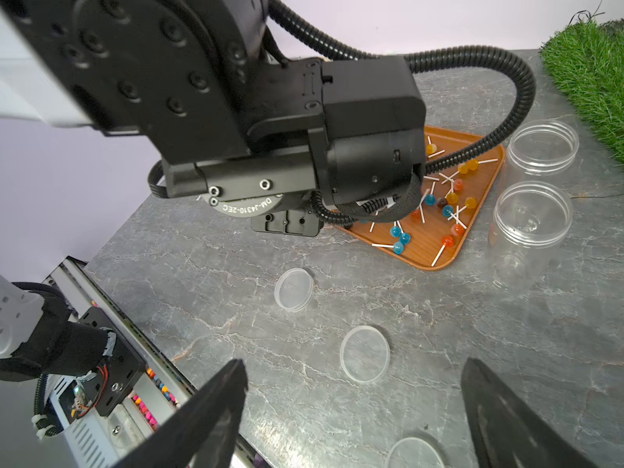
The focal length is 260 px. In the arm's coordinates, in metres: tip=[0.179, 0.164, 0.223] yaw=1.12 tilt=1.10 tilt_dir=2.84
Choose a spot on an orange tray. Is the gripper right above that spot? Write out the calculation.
Orange tray: pixel (421, 250)
Where the gripper would land: (416, 410)
Error right in the picture ≈ 0.029 m
Error up in the picture ≈ 0.161 m
Picture right, in the arm's axes = (cos(yaw), sin(yaw)) = (cos(1.12), sin(1.12)) = (0.436, 0.900)
Picture up, in the arm's axes = (-sin(yaw), cos(yaw)) = (-0.900, 0.436)
Move = error right · picture right + error up · picture up = 0.029 · (0.436, 0.900) + 0.161 · (-0.900, 0.436) = (-0.132, 0.096) m
Target = tip + move = (0.179, 0.164) + (-0.132, 0.096) = (0.047, 0.260) m
Distance to move = √((-0.132)² + 0.096²) = 0.163 m
Lined up (within 0.02 m)? 0.163 ≥ 0.02, so no
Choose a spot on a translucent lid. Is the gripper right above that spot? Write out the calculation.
Translucent lid: pixel (293, 288)
Where the gripper would land: (416, 410)
Error right in the picture ≈ -0.151 m
Error up in the picture ≈ 0.135 m
Picture right, in the arm's axes = (cos(yaw), sin(yaw)) = (cos(1.12), sin(1.12)) = (0.436, 0.900)
Picture up, in the arm's axes = (-sin(yaw), cos(yaw)) = (-0.900, 0.436)
Move = error right · picture right + error up · picture up = -0.151 · (0.436, 0.900) + 0.135 · (-0.900, 0.436) = (-0.187, -0.077) m
Target = tip + move = (0.179, 0.164) + (-0.187, -0.077) = (-0.008, 0.087) m
Distance to move = √((-0.187)² + (-0.077)²) = 0.202 m
Lined up (within 0.02 m)? 0.202 ≥ 0.02, so no
